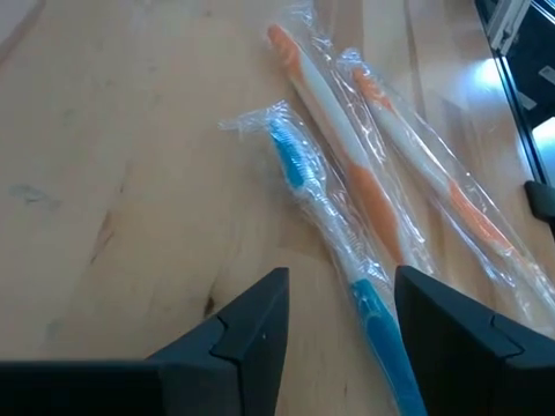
how far to the toothbrush at (303, 162) from the fingertips
Report lengths in millimetres. No need to be exact. Just the number. -> 49
